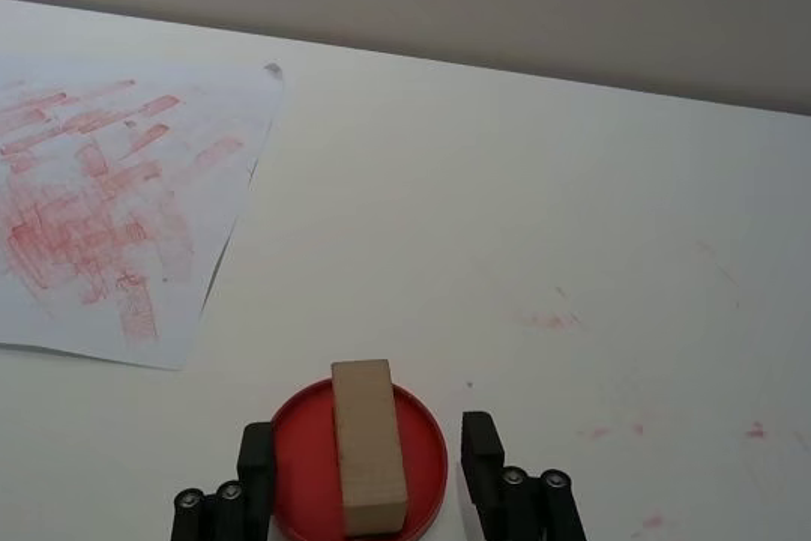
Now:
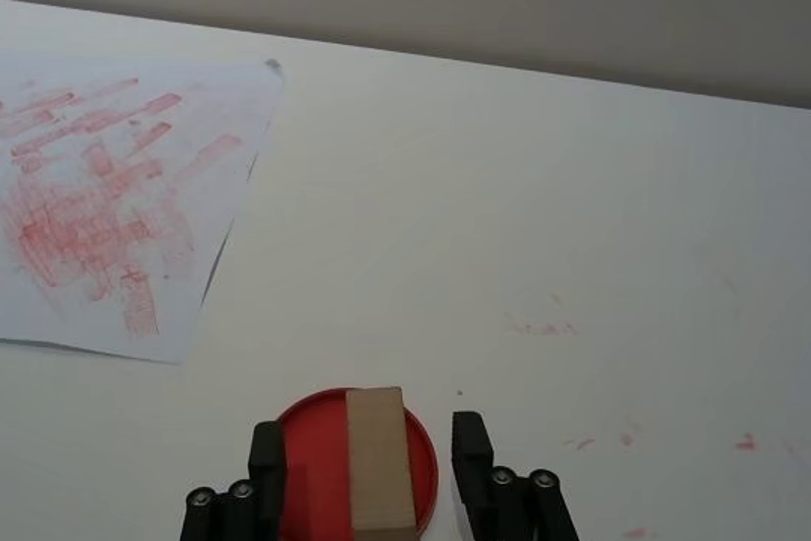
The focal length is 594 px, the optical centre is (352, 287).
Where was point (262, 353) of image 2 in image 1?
[267, 360]
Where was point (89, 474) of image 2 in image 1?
[83, 486]
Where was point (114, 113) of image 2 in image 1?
[109, 114]
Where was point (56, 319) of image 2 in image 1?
[47, 322]
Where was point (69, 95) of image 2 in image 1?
[62, 95]
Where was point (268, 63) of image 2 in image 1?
[268, 67]
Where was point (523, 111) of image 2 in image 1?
[527, 121]
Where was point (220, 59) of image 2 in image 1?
[218, 63]
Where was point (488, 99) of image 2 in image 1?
[492, 108]
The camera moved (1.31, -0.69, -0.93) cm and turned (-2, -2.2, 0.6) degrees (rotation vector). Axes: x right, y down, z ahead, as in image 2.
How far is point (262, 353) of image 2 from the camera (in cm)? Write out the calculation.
Same point in image 1: (267, 360)
Lens distortion: small
With the camera's turn undone = (267, 360) rotated by (2, 2.2, -0.6) degrees = (291, 339)
Disparity in x = 291 − 262 = 29 px
Pixels from centre = 291 − 352 = -61 px
Depth = (focal length × move right − pixels from centre × move ahead) / disparity = (594 × 1.31 − (-61) × (-0.93)) / 29 = (778.14 − 56.73) / 29 = 721.41 / 29 = 24.9 cm
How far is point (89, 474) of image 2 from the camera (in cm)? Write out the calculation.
Same point in image 1: (83, 486)
Lens distortion: small
With the camera's turn undone = (83, 486) rotated by (2, 2.2, -0.6) degrees = (115, 463)
Disparity in x = 115 − 89 = 26 px
Pixels from centre = 115 − 352 = -237 px
Depth = (focal length × move right − pixels from centre × move ahead) / disparity = (594 × 1.31 − (-237) × (-0.93)) / 26 = (778.14 − 220.41) / 26 = 557.73 / 26 = 21.5 cm
